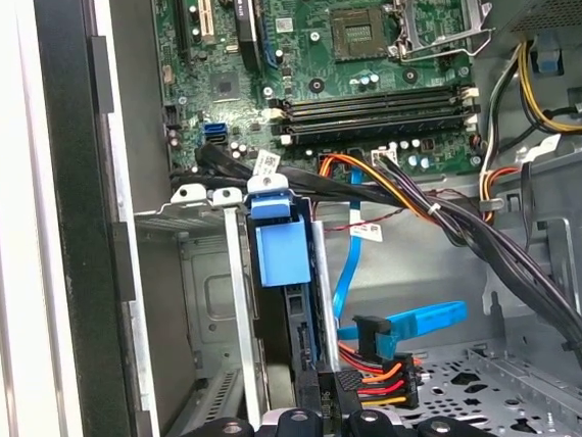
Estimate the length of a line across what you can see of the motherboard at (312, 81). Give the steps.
Real size ≈ 24.2 cm
Edges: (162, 81), (471, 81)
Size in pixels = 471 − 162 = 309 px
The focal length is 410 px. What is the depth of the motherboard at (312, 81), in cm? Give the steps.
Depth = focal length × real size / size in pixels = 410 × 24.2 / 309 = 32.1 cm
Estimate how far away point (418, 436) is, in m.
0.105
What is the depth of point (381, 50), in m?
0.318
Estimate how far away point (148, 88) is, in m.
0.278
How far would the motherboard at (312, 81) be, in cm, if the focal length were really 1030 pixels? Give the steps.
Depth = focal length × real size / size in pixels = 1030 × 24.2 / 309 = 80.7 cm
